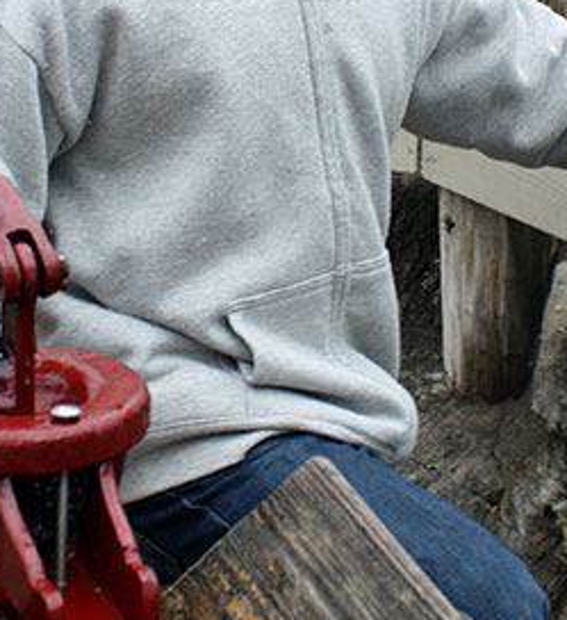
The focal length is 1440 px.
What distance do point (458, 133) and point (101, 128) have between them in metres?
0.66

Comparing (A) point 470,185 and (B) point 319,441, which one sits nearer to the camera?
(B) point 319,441

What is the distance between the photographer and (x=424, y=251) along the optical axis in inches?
143

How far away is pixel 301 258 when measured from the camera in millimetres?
1705

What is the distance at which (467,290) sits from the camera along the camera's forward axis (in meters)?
3.10

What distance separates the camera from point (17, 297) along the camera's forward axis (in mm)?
1079

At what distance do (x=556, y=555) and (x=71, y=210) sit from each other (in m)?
1.43

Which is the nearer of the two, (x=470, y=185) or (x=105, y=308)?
(x=105, y=308)

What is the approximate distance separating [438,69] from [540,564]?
44.6 inches

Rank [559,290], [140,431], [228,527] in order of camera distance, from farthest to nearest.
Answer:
[559,290] > [228,527] > [140,431]

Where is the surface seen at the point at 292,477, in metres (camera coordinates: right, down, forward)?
(0.01, 0.16, 1.37)

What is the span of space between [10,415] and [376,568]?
0.35m

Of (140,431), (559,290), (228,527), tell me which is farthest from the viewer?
(559,290)

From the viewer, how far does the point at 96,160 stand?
168 cm

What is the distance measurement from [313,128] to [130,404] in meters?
0.68

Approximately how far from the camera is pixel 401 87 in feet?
6.17

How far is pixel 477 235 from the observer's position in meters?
3.08

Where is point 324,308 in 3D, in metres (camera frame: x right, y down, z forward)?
(0.05, 0.00, 1.73)

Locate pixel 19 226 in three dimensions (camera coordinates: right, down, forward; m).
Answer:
(-0.20, -0.06, 1.11)

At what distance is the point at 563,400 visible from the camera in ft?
8.86

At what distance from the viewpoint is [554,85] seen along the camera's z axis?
81.5 inches

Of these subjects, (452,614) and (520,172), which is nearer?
(452,614)

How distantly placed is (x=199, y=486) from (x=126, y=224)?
1.01 feet
